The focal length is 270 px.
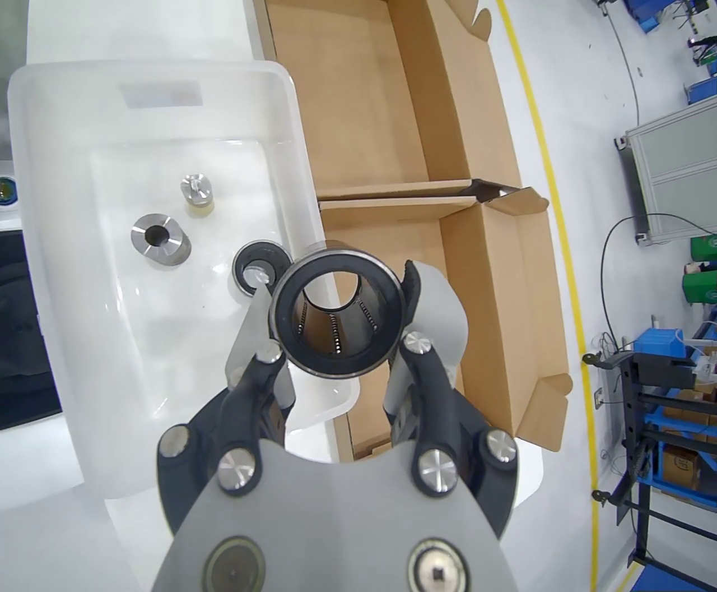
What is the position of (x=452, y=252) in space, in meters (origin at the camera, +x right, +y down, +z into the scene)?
(0.146, -0.048, 0.380)

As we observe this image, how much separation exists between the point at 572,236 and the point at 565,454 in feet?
4.36

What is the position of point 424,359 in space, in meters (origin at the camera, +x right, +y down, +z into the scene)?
(0.023, 0.023, 0.084)

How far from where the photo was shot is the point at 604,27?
234.0 centimetres

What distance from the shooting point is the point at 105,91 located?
7.49 inches

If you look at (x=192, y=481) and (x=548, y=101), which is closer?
(x=192, y=481)

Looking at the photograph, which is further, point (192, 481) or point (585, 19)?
point (585, 19)

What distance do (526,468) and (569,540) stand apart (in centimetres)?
198.8

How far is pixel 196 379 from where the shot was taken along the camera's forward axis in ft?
0.89

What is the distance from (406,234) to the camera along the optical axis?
0.37 meters

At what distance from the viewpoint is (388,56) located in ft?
1.22

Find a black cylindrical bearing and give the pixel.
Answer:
[331, 337]

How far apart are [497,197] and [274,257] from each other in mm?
300

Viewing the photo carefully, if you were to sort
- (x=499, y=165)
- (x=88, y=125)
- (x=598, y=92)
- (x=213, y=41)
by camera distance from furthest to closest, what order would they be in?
(x=598, y=92), (x=499, y=165), (x=213, y=41), (x=88, y=125)

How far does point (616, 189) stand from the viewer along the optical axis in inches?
78.35

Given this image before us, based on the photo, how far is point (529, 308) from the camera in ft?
1.59

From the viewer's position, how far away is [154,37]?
0.872 feet

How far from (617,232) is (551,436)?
2.48 meters
